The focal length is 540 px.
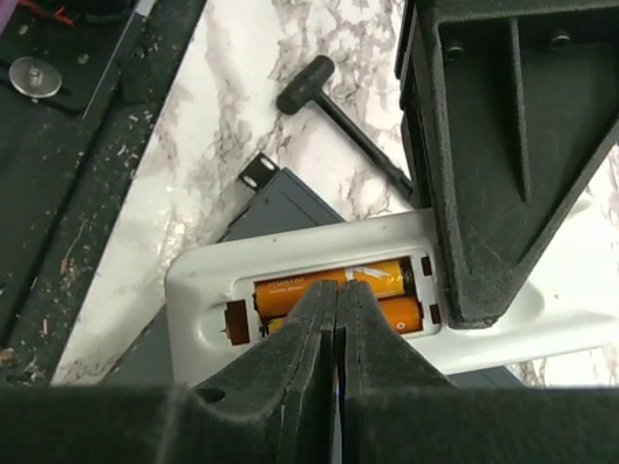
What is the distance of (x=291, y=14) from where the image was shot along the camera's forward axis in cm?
51.7

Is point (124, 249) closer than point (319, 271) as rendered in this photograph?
No

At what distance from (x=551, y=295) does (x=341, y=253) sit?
59 millimetres

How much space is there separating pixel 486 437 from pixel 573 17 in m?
0.137

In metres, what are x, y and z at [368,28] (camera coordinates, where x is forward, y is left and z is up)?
(0.569, -0.063, 0.218)

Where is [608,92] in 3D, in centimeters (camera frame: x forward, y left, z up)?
(14.2, -8.4, 3.9)

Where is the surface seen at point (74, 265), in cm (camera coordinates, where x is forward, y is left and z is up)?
(36.0, 15.0, -2.1)

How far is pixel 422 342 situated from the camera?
0.477 ft

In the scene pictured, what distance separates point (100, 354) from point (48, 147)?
0.458ft

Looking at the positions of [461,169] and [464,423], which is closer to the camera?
[464,423]

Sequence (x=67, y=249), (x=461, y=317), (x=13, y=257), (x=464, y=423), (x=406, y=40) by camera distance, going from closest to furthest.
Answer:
1. (x=464, y=423)
2. (x=461, y=317)
3. (x=406, y=40)
4. (x=13, y=257)
5. (x=67, y=249)

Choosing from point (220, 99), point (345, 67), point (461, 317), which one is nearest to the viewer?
point (461, 317)

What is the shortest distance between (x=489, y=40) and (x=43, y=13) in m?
0.349

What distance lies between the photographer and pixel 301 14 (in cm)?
52.4

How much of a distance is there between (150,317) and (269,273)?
231 mm

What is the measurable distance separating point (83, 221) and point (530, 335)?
310 mm

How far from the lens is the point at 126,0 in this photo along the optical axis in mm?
403

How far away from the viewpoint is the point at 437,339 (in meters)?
0.145

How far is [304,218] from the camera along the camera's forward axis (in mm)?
391

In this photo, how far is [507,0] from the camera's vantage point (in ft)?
0.442

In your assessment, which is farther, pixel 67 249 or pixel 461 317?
pixel 67 249

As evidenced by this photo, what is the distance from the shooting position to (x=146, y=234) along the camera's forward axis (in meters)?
0.377

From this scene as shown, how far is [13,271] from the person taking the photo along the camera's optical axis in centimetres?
33.3
